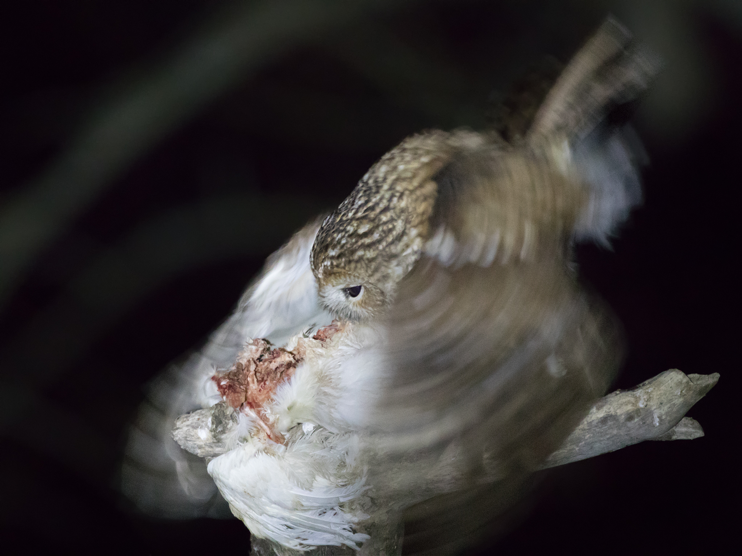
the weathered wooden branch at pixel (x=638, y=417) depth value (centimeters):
26.5
